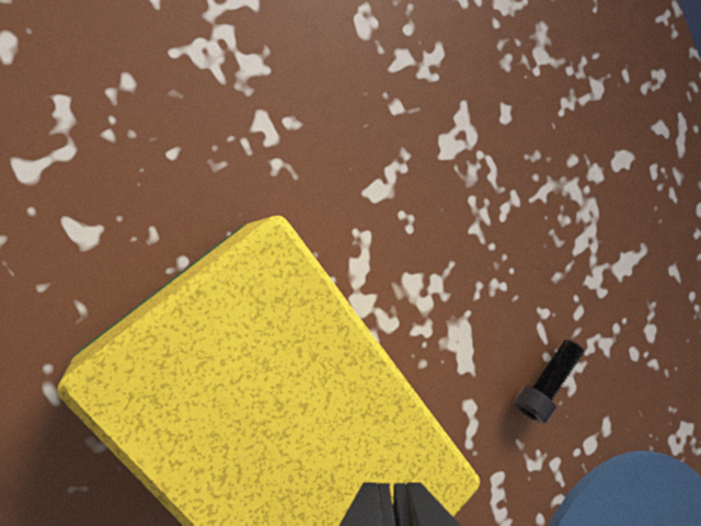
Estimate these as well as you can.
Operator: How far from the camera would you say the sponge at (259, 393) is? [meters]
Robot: approx. 0.119 meters
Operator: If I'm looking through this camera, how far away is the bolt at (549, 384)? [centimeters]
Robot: approx. 18.4 centimeters
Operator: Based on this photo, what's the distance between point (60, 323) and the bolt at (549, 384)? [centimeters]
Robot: approx. 15.0 centimeters
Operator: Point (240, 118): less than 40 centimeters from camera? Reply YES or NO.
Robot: YES
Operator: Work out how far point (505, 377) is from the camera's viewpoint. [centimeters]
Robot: approx. 18.8 centimeters
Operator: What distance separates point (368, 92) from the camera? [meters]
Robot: approx. 0.168 meters
